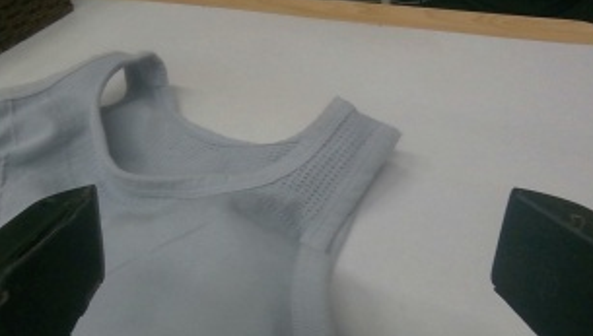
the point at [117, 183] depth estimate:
25.3 cm
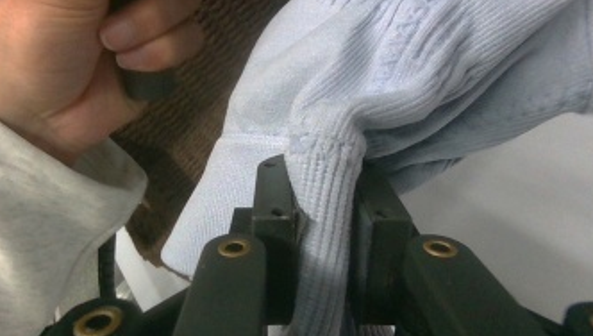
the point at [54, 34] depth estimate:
14.1 cm
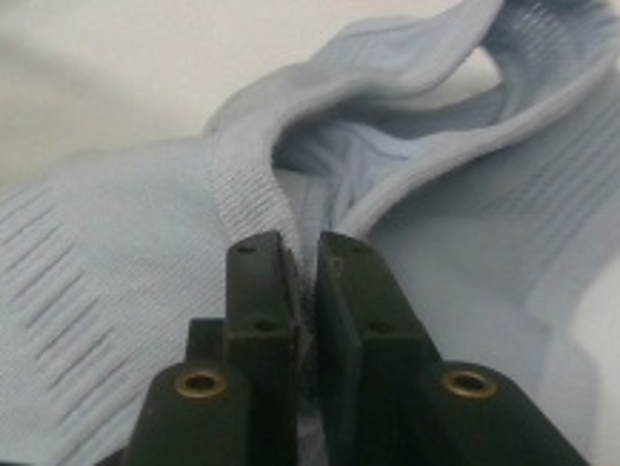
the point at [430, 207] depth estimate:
19.3 cm
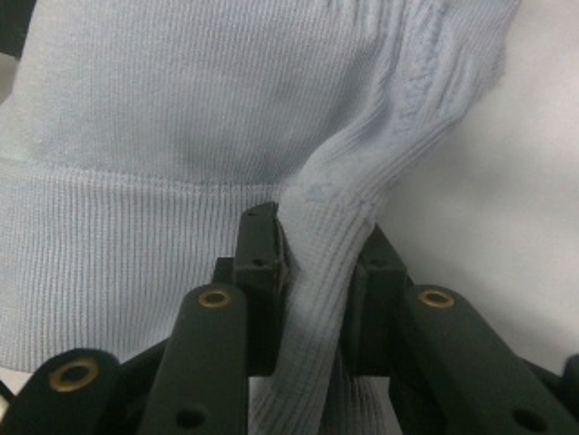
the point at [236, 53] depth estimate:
10.1 cm
